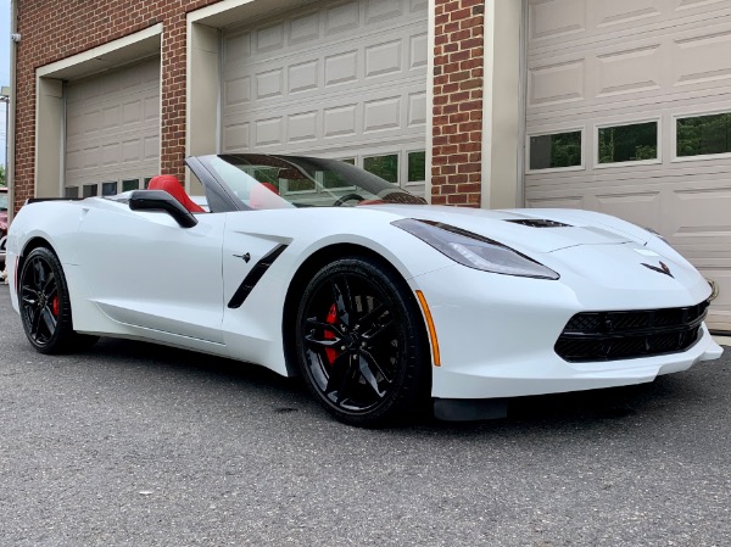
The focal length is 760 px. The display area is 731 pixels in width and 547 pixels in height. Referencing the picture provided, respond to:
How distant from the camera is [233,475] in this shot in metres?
2.48

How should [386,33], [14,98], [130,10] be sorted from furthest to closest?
[14,98] → [130,10] → [386,33]

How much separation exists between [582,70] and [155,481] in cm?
507

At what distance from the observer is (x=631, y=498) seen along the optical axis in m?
2.22

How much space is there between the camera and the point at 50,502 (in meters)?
2.25

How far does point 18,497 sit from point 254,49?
7.50 metres

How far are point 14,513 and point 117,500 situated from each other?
281 millimetres

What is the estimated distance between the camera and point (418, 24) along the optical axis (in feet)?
23.7

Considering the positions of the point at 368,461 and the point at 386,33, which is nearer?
the point at 368,461

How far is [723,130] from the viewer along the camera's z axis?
543 cm

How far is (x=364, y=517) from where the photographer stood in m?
2.12

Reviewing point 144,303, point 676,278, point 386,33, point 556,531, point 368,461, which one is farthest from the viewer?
point 386,33

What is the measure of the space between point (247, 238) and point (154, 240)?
70 centimetres

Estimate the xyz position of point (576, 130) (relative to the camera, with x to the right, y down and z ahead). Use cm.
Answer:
(173, -117, 625)

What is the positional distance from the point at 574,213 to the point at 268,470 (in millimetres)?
2248

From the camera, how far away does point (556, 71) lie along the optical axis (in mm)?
6367

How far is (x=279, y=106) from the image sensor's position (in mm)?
8688

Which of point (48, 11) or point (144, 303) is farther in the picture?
point (48, 11)

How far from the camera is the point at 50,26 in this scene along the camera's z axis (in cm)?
1190

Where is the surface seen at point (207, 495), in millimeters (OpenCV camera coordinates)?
(-477, 670, 2303)

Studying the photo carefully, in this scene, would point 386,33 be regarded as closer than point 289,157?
No

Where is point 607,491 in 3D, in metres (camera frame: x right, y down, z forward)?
(0.73, 0.66, 2.29)

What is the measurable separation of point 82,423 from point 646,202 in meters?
4.39
